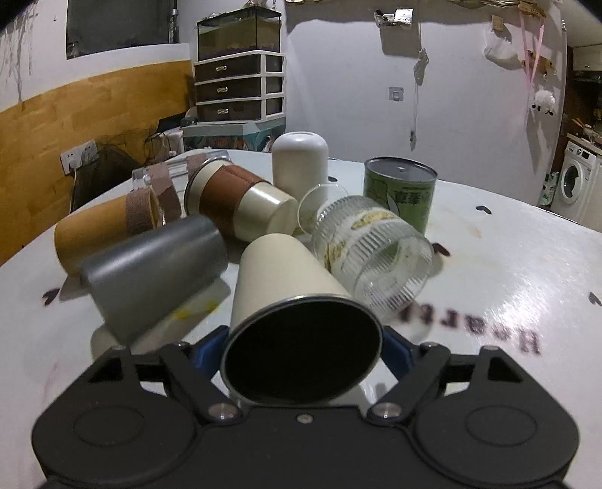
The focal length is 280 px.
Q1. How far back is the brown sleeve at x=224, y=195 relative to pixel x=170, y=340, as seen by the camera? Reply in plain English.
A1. Looks like 6.6 centimetres.

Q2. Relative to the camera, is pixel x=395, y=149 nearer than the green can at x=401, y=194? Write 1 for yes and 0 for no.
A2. 0

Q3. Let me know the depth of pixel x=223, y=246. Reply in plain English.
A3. Pixel x=223, y=246 sits about 22.4 centimetres away.

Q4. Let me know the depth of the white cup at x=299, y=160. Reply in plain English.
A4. 27.0 centimetres or so.

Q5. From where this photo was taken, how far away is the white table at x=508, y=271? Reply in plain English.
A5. The depth is 25.1 centimetres.

